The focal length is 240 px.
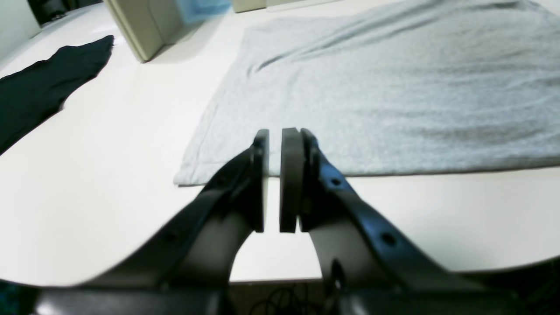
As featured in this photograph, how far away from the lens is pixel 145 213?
0.226m

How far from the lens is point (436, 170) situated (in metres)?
0.214

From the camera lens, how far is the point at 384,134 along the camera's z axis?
24.9 cm

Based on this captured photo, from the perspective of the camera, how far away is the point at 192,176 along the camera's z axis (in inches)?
9.84

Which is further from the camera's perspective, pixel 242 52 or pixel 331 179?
pixel 242 52

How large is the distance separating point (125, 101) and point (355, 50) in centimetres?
37.8

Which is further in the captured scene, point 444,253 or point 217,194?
point 444,253

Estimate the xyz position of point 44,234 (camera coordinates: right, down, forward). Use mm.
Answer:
(-238, 74, 232)

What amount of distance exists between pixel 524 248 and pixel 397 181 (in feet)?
0.303

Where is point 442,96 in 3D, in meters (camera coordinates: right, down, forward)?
(0.183, -0.074, 0.274)

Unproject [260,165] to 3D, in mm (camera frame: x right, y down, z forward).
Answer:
(-10, 2, 94)

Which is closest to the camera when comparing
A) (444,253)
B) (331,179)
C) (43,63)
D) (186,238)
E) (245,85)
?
(186,238)

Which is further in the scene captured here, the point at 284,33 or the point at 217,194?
the point at 284,33

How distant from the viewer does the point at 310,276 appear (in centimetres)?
17.2

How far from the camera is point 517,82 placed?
26.9 cm

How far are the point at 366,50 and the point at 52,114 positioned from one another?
551 millimetres

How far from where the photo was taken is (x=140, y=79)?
17.15 inches

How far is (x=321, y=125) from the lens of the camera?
0.899 feet

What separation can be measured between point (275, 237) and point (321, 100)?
184 mm

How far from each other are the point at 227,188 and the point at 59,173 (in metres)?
0.333

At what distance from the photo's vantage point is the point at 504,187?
19.1 centimetres

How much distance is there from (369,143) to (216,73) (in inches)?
10.84

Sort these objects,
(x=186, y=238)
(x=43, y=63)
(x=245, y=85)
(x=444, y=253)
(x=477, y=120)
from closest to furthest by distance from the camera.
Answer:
(x=186, y=238) → (x=444, y=253) → (x=477, y=120) → (x=245, y=85) → (x=43, y=63)
